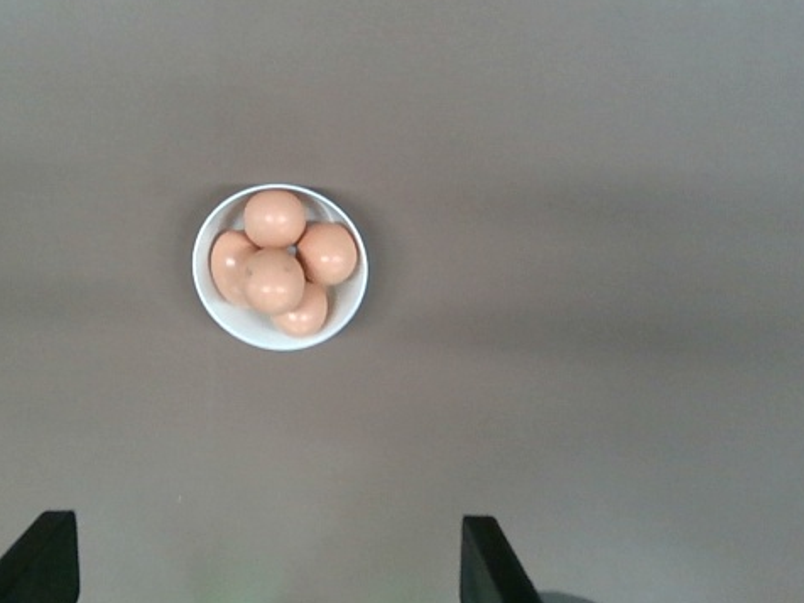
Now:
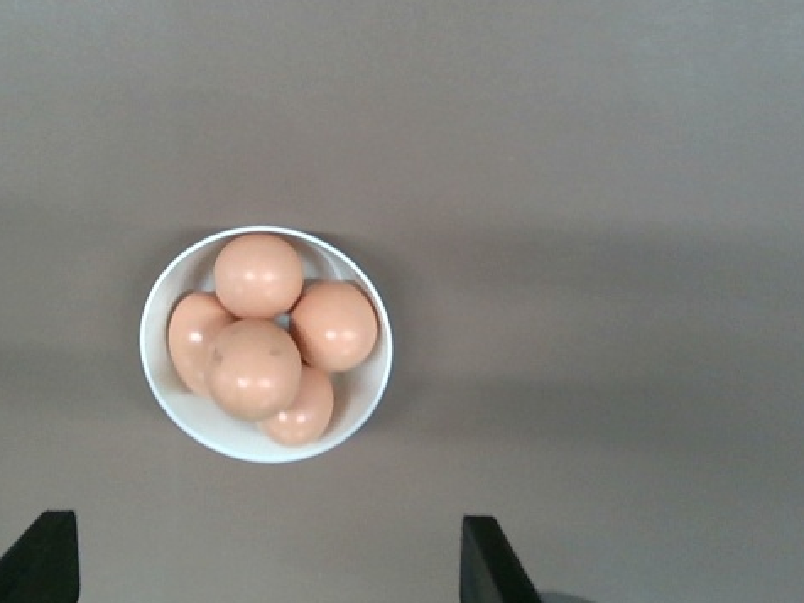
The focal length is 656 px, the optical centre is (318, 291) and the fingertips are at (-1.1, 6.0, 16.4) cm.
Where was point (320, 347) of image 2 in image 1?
[317, 267]
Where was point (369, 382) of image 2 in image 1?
[351, 292]
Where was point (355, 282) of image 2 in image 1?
[342, 224]
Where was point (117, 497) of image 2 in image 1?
[169, 380]
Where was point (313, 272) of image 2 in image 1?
[313, 216]
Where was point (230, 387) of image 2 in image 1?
[257, 293]
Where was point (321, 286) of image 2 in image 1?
[318, 226]
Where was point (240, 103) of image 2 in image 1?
[262, 95]
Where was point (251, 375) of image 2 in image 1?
[271, 284]
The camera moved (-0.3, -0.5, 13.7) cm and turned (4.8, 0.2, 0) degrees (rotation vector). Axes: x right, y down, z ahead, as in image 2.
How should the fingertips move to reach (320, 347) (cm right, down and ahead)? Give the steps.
Same point in image 1: (317, 267)
Lens distortion: small
With the camera's turn undone = (317, 267) rotated by (-4.8, -0.2, 0) degrees = (315, 322)
Disparity in y = 322 − 347 = -25 px
Pixels from centre = 322 − 291 = 31 px
Depth = (focal length × move down − pixels from centre × move ahead) / disparity = (656 × (-0.5) − 31 × 13.7) / (-25) = (-328 − 424.7) / (-25) = -752.7 / (-25) = 30.1 cm
Right of the camera = (x − centre x) × depth / focal length = (320 − 318) × 30.1 / 656 = 0.1 cm
Down from the camera = (y − centre y) × depth / focal length = (347 − 291) × 30.1 / 656 = 2.6 cm
Offset = (right, down, depth) − fingertips = (0.1, 2.6, 30.1) − (-1.1, 6.0, 16.4) = (1.2, -3.4, 13.7) cm
Would the fingertips close on that exact spot? no
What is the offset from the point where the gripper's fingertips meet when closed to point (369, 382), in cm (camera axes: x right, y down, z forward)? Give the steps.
Same point in image 1: (351, 292)
Lens distortion: small
With the camera's turn undone = (351, 292) rotated by (-4.8, -0.2, 0) degrees = (349, 347)
Disparity in y = 347 − 382 = -35 px
Pixels from centre = 347 − 291 = 56 px
Depth = (focal length × move down − pixels from centre × move ahead) / disparity = (656 × (-0.5) − 56 × 13.7) / (-35) = (-328 − 767.2) / (-35) = -1095.2 / (-35) = 31.3 cm
Right of the camera = (x − centre x) × depth / focal length = (369 − 318) × 31.3 / 656 = 2.4 cm
Down from the camera = (y − centre y) × depth / focal length = (382 − 291) × 31.3 / 656 = 4.3 cm
Offset = (right, down, depth) − fingertips = (2.4, 4.3, 31.3) − (-1.1, 6.0, 16.4) = (3.5, -1.7, 14.9) cm
Would the fingertips close on that exact spot? no
